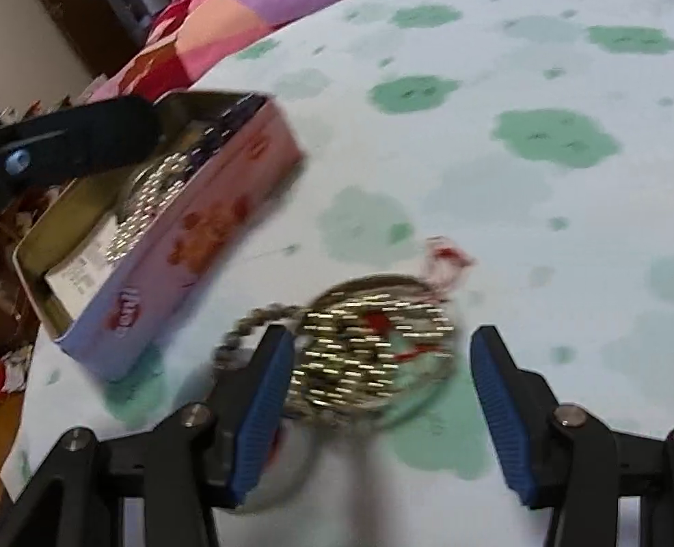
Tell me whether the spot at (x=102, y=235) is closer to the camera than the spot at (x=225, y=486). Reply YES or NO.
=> NO.
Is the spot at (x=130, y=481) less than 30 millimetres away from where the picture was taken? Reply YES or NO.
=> NO.
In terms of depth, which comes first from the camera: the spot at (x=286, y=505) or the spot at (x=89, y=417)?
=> The spot at (x=286, y=505).
